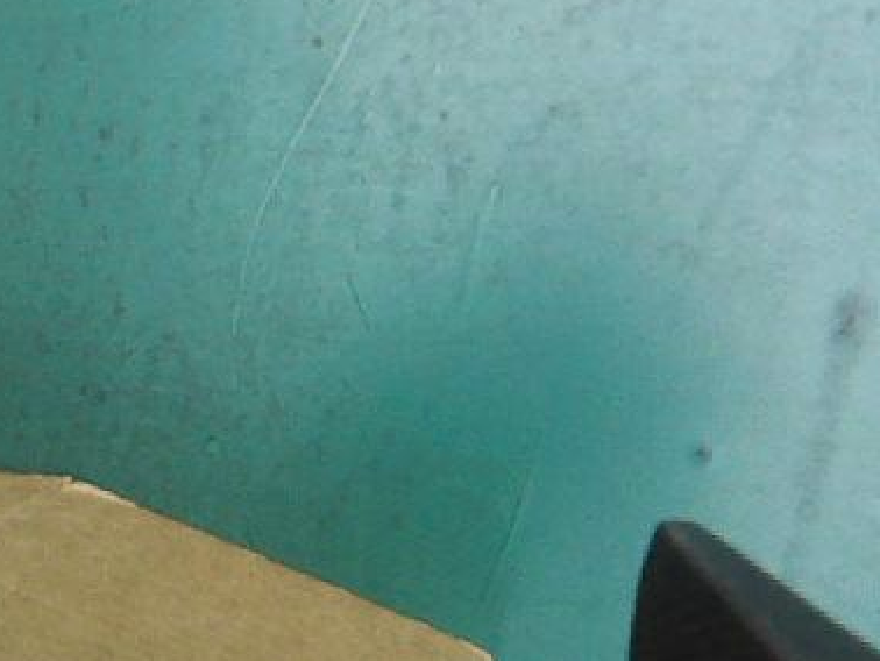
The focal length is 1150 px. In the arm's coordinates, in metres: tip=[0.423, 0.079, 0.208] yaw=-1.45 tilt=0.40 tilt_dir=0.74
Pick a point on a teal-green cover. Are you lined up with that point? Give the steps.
Teal-green cover: pixel (308, 147)
Where the gripper would land: (424, 433)
Gap right in the image ≈ -0.026 m
Gap up in the image ≈ 0.061 m
Image right, in the arm's axes = (cos(yaw), sin(yaw)) = (cos(-1.45), sin(-1.45)) = (0.121, -0.993)
Image up, in the arm's axes = (-sin(yaw), cos(yaw)) = (0.993, 0.121)
Move = gap right × image right + gap up × image up = -0.026 × (0.121, -0.993) + 0.061 × (0.993, 0.121) = (0.057, 0.033) m
New position = tip + move = (0.423, 0.079) + (0.057, 0.033) = (0.480, 0.112) m
Length of the move = √(0.057² + 0.033²) = 0.066 m
Lined up (within 0.02 m)? 0.066 ≥ 0.02, so no
